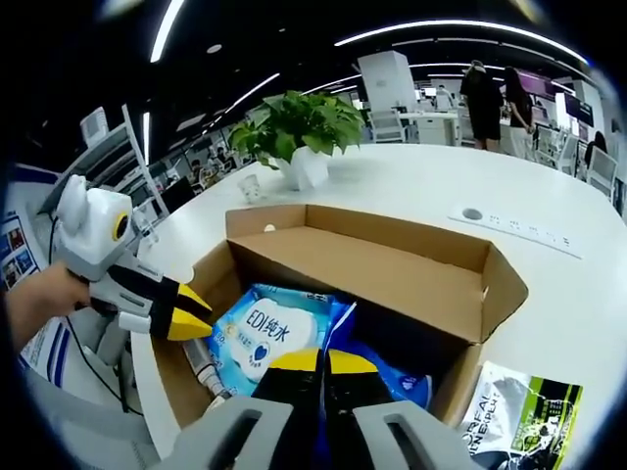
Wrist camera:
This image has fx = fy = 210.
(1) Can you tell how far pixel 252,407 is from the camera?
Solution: Pixel 252,407 appears at a camera distance of 2.0 inches.
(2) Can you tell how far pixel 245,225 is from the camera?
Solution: Pixel 245,225 appears at a camera distance of 11.2 inches.
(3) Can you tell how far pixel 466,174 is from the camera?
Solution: Pixel 466,174 appears at a camera distance of 17.0 inches.
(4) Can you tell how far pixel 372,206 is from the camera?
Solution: Pixel 372,206 appears at a camera distance of 16.2 inches.
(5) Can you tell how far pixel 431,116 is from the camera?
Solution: Pixel 431,116 appears at a camera distance of 83.4 inches.
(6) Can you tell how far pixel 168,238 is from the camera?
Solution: Pixel 168,238 appears at a camera distance of 27.9 inches.
